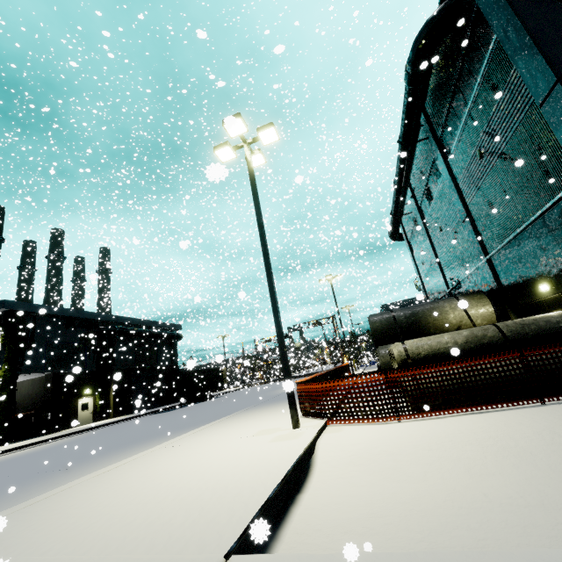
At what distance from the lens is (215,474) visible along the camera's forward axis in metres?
5.04

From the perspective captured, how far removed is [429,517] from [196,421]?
14827mm

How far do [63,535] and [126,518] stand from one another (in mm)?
755

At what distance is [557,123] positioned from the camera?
25.5 ft

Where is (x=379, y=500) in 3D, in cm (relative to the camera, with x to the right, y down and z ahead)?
(142, 315, 404)

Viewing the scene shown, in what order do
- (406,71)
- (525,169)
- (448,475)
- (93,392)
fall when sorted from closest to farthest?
(448,475) < (525,169) < (406,71) < (93,392)

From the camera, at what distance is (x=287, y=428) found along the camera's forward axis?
7766 millimetres

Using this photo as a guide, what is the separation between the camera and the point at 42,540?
12.0 feet

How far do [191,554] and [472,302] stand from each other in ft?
48.6

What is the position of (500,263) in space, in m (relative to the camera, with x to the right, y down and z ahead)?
(10.29, -0.80, 13.14)

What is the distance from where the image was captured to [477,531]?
303 cm

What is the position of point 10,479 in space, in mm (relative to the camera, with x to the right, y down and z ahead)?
(-9091, 6667, 9461)

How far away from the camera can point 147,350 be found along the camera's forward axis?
36312mm

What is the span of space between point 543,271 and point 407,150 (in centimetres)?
1109

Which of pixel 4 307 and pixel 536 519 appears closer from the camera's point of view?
pixel 536 519

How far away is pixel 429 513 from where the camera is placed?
11.5 ft

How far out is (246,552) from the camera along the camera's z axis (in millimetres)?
2947

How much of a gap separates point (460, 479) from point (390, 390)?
2883mm

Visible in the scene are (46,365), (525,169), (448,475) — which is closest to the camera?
(448,475)

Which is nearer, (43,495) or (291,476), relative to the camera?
(291,476)

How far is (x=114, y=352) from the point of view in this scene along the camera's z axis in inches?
1216

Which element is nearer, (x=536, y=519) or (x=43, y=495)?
(x=536, y=519)

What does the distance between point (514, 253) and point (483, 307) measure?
2.80 metres
